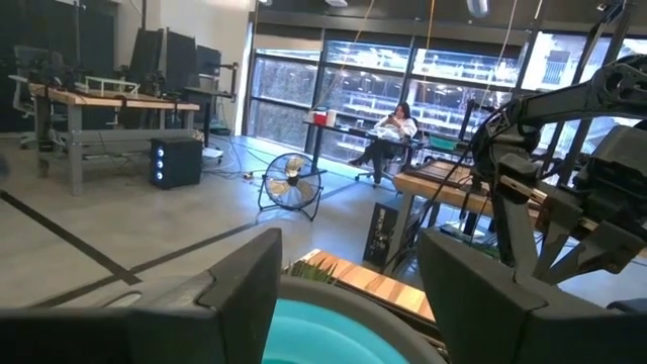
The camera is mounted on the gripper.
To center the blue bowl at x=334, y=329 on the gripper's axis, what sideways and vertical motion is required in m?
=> 0.00 metres left and 0.13 metres down.
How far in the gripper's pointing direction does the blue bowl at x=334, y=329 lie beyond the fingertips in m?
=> Around 0.09 metres to go.
